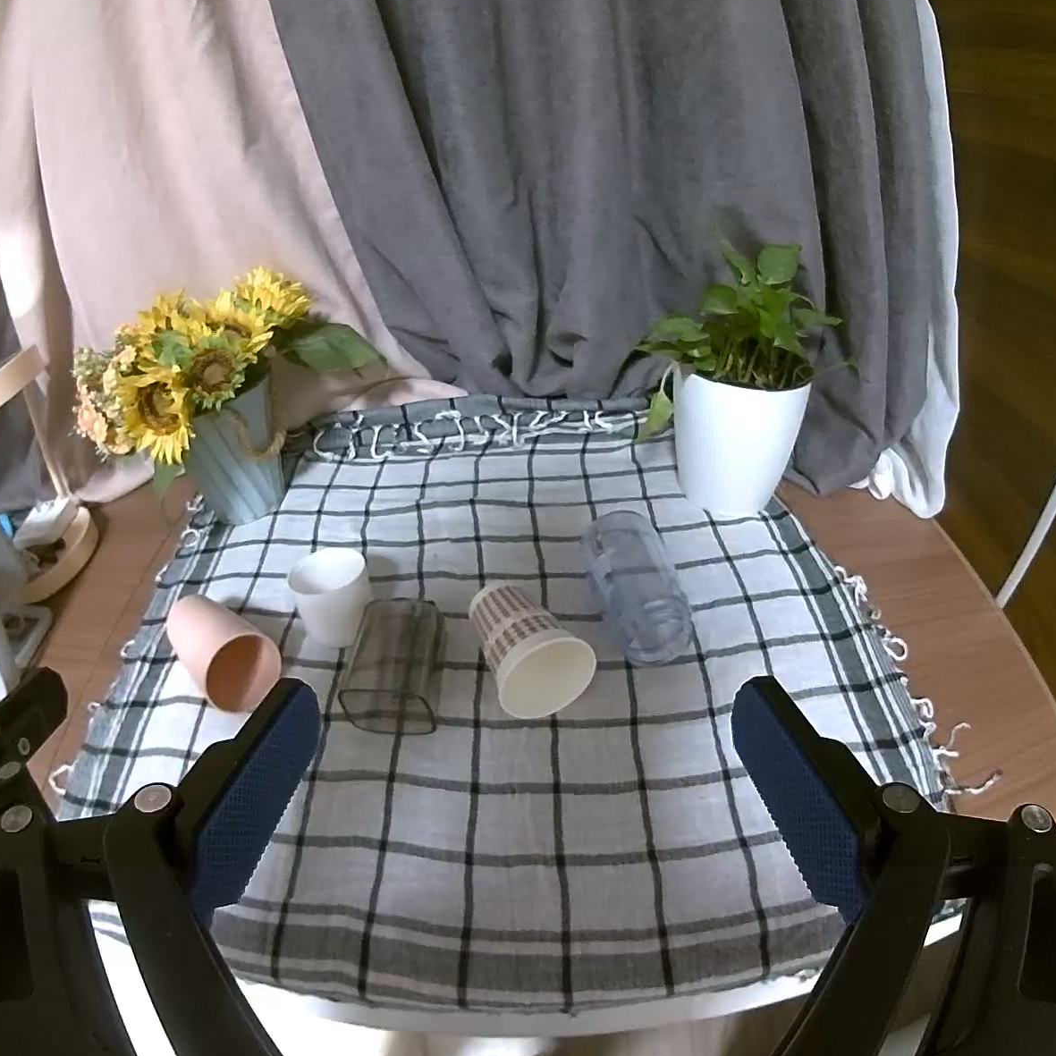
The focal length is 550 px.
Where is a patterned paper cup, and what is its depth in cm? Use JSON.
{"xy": [544, 667], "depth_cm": 36.3}
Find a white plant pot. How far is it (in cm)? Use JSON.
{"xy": [732, 434], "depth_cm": 47.9}
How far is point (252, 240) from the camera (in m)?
0.507
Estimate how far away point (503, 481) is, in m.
0.618
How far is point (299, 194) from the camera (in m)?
0.514
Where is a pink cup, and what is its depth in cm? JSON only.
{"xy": [246, 659], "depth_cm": 41.2}
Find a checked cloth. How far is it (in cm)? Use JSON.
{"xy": [588, 857], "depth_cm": 30.0}
